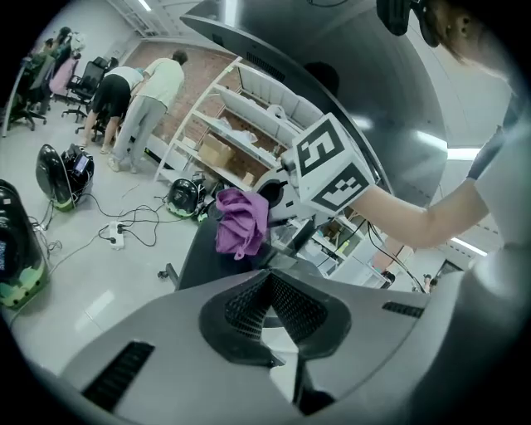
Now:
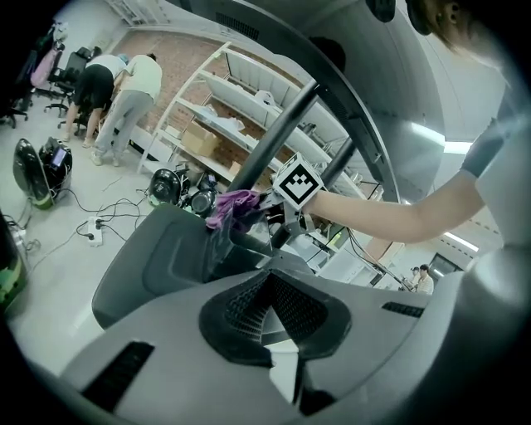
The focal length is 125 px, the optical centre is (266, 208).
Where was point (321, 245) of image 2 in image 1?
[329, 252]
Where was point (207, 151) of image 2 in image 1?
[222, 162]
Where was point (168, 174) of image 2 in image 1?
[186, 184]
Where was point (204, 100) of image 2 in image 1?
[218, 113]
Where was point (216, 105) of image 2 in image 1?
[229, 117]
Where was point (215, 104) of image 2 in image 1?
[228, 116]
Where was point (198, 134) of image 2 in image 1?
[215, 146]
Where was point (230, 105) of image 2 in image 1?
[242, 117]
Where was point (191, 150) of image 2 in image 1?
[207, 161]
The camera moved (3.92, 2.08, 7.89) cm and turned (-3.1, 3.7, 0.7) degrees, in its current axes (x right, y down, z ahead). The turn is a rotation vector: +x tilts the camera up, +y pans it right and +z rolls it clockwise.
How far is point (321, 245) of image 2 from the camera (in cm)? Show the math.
Match in image 1: (329, 252)
Lens distortion: too large to triangulate
Estimated depth ≈ 170.6 cm
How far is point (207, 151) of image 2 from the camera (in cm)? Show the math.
Match in image 1: (222, 162)
Lens distortion: too large to triangulate
Estimated depth ≈ 126.6 cm
